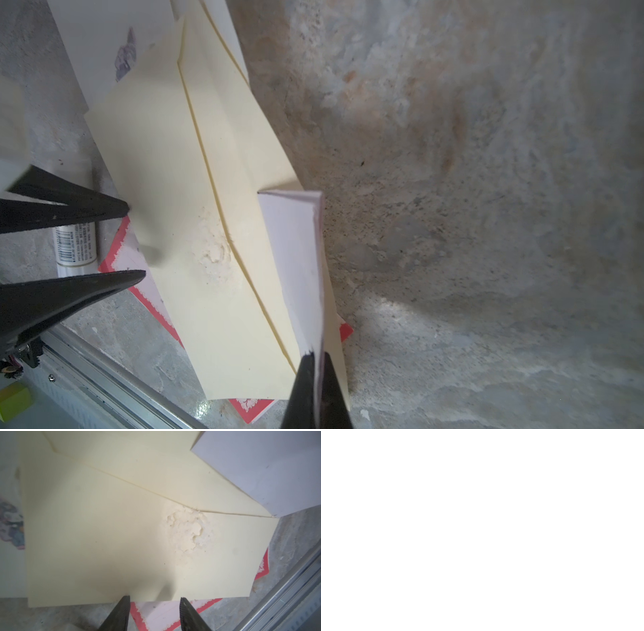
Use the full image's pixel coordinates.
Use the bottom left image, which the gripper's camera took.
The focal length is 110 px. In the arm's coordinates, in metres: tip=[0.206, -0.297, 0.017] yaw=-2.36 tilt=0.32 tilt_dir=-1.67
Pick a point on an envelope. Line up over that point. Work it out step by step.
Envelope: pixel (104, 535)
Spot straight below the gripper: (151, 595)
Error right in the picture ≈ -0.034 m
Error up in the picture ≈ 0.055 m
Picture right, in the arm's axes = (cos(yaw), sin(yaw)) = (cos(-2.36), sin(-2.36)) = (-0.710, -0.704)
Picture up, in the arm's axes = (-sin(yaw), cos(yaw)) = (0.704, -0.710)
Move = error right × picture right + error up × picture up = -0.034 × (-0.710, -0.704) + 0.055 × (0.704, -0.710) = (0.063, -0.015) m
Goal = tip + move = (0.206, -0.297) + (0.063, -0.015) = (0.269, -0.312) m
Distance to move = √(0.063² + (-0.015)²) = 0.065 m
Lined up before the move (within 0.02 m)? 0.065 ≥ 0.02, so no
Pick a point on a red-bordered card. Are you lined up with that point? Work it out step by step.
Red-bordered card: pixel (165, 611)
Spot straight below the gripper: (151, 595)
Error right in the picture ≈ 0.016 m
Error up in the picture ≈ -0.027 m
Picture right, in the arm's axes = (cos(yaw), sin(yaw)) = (cos(-2.36), sin(-2.36)) = (-0.710, -0.704)
Picture up, in the arm's axes = (-sin(yaw), cos(yaw)) = (0.704, -0.710)
Move = error right × picture right + error up × picture up = 0.016 × (-0.710, -0.704) + (-0.027) × (0.704, -0.710) = (-0.030, 0.008) m
Goal = tip + move = (0.206, -0.297) + (-0.030, 0.008) = (0.176, -0.289) m
Distance to move = √((-0.030)² + 0.008²) = 0.031 m
Lined up (within 0.02 m)? 0.031 ≥ 0.02, so no
